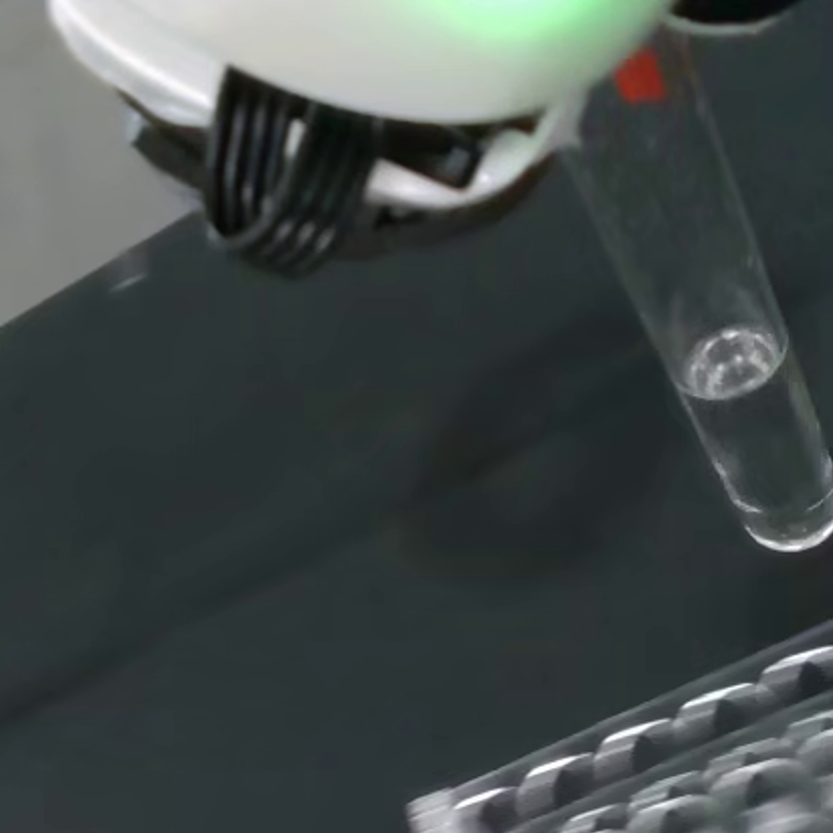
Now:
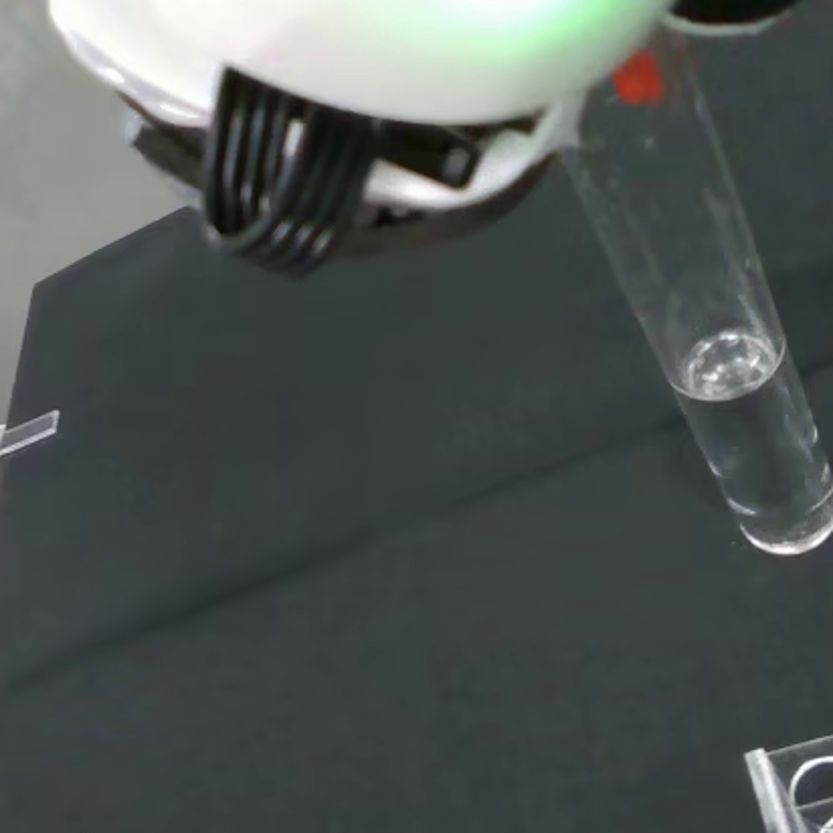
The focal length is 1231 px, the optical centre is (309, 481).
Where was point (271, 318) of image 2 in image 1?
[64, 439]
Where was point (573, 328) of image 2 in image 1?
[327, 429]
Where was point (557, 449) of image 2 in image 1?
[314, 542]
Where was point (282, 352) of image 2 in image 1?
[73, 471]
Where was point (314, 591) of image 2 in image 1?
[102, 697]
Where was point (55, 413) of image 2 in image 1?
out of view
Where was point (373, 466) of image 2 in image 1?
[155, 572]
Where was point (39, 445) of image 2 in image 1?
out of view
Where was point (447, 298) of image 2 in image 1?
[220, 408]
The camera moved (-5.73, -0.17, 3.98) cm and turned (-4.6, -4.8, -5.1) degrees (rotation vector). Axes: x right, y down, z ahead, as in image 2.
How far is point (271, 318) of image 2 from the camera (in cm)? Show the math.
Same point in image 1: (64, 439)
Lens distortion: small
Corrected for the turn = (64, 439) rotated by (4.6, 4.8, 5.1) degrees = (177, 324)
Disparity in x = 177 - 271 = -94 px
Pixels from centre = 177 - 309 = -132 px
Depth = (focal length * move right - pixels from centre * move ahead) / disparity = (1231 * (-5.73) - (-132) * 3.98) / (-94) = (-7053.63 - (-525.36)) / (-94) = -6528.27 / (-94) = 69.4 cm
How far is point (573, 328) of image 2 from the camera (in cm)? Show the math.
Same point in image 1: (327, 429)
Lens distortion: small
Corrected for the turn = (327, 429) rotated by (4.6, 4.8, 5.1) degrees = (440, 335)
Disparity in x = 440 - 573 = -133 px
Pixels from centre = 440 - 309 = 131 px
Depth = (focal length * move right - pixels from centre * move ahead) / disparity = (1231 * (-5.73) - 131 * 3.98) / (-133) = (-7053.63 - 521.38) / (-133) = -7575.01 / (-133) = 57.0 cm
